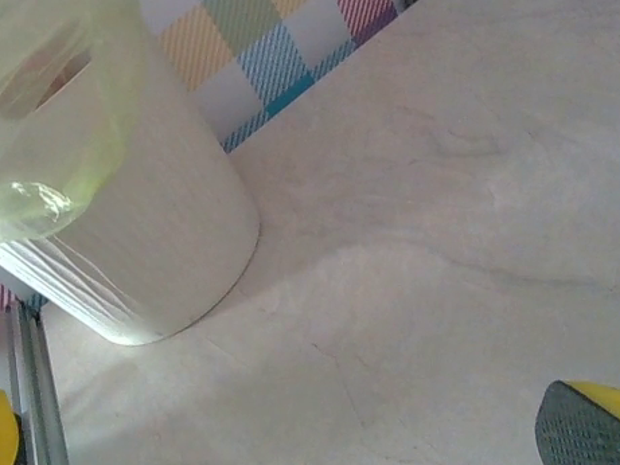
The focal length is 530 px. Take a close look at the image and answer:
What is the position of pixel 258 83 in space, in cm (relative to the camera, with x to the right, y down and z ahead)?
(-7.4, -21.4, 74.9)

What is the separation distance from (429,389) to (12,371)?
18.60 inches

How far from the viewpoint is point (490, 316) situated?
0.374 meters

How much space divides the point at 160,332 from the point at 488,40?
18.63 inches

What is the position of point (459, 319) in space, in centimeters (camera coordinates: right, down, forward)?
(10.4, 6.1, 38.3)

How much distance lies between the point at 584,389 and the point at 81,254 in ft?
1.289

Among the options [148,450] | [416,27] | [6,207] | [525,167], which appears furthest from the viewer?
[416,27]

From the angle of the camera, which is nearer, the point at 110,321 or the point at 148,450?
the point at 148,450

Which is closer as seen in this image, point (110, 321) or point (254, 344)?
point (254, 344)

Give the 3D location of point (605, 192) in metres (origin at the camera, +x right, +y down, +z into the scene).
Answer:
(0.215, -0.029, 0.400)

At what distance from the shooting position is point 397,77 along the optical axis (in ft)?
2.084

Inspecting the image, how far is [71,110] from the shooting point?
0.339 metres

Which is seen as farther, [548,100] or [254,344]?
[548,100]

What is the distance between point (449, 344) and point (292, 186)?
0.269 metres

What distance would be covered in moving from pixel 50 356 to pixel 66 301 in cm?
14.8

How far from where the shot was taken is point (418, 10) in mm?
728

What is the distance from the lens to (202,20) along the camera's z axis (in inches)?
26.33

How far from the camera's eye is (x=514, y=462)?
307 mm

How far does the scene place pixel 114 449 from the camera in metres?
0.437

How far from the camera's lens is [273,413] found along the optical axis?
39.6 cm

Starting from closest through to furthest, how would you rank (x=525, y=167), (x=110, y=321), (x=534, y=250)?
(x=534, y=250) → (x=525, y=167) → (x=110, y=321)

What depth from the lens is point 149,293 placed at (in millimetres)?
462

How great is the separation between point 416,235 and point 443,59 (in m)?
0.268
